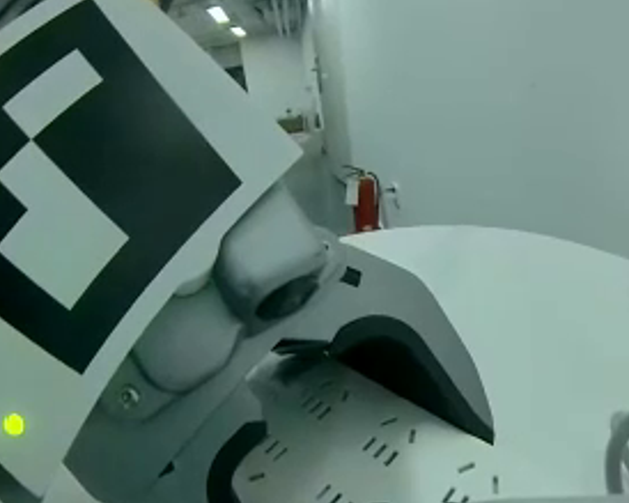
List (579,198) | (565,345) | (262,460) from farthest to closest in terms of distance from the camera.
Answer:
(579,198) > (565,345) > (262,460)

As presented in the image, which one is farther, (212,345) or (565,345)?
(565,345)

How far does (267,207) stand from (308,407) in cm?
10.4

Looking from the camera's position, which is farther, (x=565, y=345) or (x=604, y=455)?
(x=565, y=345)

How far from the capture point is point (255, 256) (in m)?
0.095

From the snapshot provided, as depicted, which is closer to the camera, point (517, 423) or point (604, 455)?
point (604, 455)

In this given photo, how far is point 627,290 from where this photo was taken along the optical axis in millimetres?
213

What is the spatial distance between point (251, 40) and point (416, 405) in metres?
4.910

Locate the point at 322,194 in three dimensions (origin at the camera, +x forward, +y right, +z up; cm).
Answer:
(304.2, 6.0, 48.9)

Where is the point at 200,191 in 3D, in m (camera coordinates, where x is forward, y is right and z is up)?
(0.090, -0.028, 0.015)

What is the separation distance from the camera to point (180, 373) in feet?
0.314

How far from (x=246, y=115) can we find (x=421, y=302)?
0.092 meters

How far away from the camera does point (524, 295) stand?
24.2 cm

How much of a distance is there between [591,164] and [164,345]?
20.45 inches

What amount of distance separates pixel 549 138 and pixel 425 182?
25.63 inches

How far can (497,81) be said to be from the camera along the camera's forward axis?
0.594 meters

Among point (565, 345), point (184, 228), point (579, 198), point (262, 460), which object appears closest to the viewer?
point (184, 228)

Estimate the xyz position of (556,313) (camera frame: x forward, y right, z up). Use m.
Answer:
(0.213, 0.180, -0.041)

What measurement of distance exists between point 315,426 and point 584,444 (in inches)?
5.55

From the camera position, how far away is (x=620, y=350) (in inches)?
6.46

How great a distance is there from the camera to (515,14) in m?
0.493

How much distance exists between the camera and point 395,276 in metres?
0.135

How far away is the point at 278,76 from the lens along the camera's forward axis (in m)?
4.387
